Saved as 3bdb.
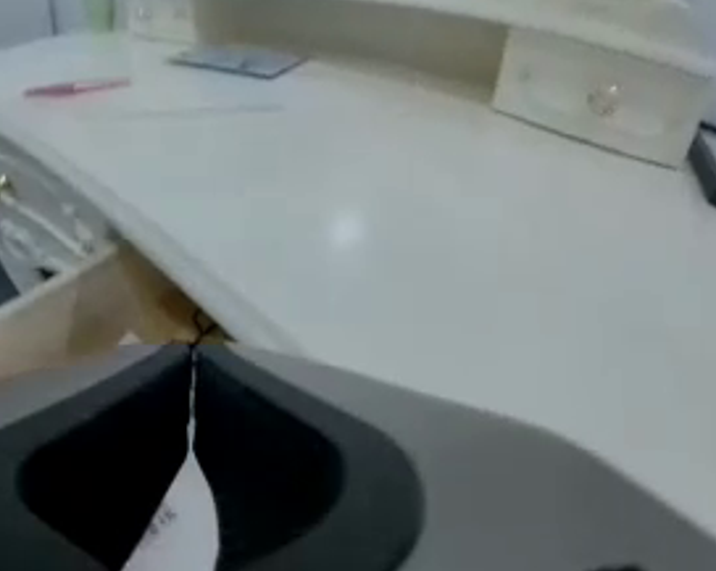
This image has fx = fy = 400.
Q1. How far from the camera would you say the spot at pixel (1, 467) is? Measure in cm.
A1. 4.4 cm

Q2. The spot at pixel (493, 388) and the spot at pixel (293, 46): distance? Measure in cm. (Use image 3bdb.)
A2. 47.2 cm

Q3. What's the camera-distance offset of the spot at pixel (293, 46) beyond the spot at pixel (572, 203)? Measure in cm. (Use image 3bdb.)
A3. 20.0 cm

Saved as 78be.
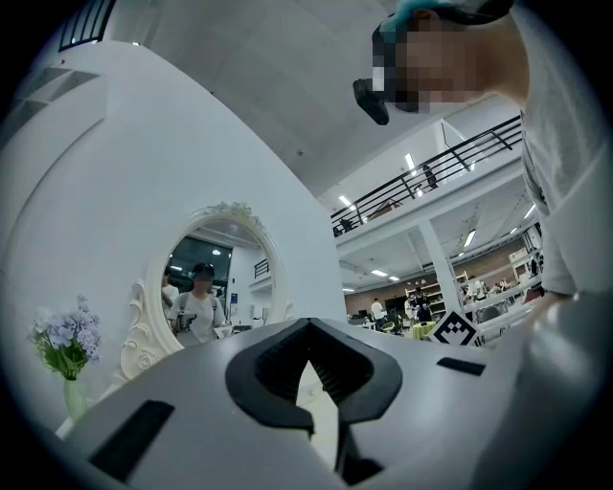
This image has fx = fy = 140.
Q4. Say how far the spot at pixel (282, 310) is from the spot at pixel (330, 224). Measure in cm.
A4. 102.3 cm

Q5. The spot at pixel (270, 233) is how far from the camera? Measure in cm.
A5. 74.5 cm

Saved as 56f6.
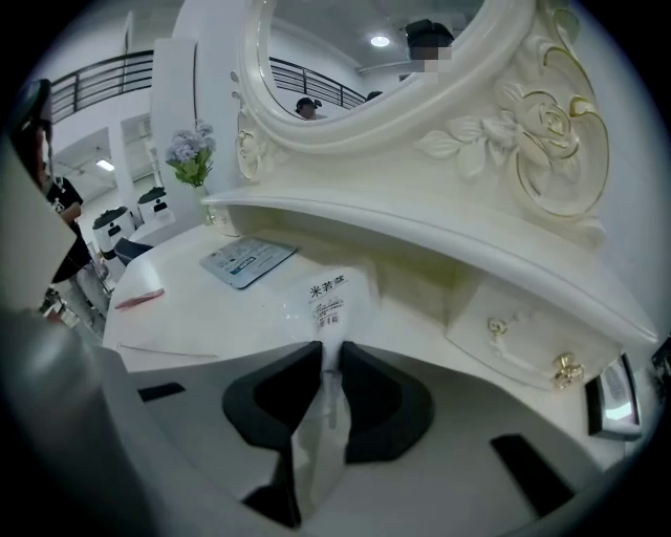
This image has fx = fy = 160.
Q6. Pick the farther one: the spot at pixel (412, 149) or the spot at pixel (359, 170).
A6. The spot at pixel (359, 170)

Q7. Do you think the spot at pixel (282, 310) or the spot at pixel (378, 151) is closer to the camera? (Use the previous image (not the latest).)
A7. The spot at pixel (282, 310)

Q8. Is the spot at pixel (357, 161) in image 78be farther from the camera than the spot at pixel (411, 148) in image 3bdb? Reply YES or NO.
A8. YES

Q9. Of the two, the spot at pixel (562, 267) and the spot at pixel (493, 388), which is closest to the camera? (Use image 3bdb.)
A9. The spot at pixel (493, 388)

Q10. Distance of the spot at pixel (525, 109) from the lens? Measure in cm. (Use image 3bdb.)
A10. 33.3 cm

